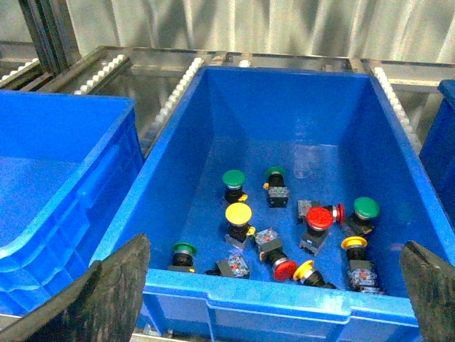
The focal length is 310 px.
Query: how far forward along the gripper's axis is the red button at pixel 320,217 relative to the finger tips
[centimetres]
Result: 27.3 cm from the fingertips.
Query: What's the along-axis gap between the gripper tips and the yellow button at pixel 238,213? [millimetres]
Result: Estimated 285 mm.
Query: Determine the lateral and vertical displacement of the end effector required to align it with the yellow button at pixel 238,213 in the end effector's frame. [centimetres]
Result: In the gripper's own frame, pointing the fingers straight at the yellow button at pixel 238,213 calls for a shift of 1.6 cm left and 19.9 cm down.
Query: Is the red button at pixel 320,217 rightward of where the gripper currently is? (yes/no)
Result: yes
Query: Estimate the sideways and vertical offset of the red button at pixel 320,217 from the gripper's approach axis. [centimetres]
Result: To center the red button at pixel 320,217 on the tool axis, the gripper moves 10.1 cm right and 19.9 cm down.
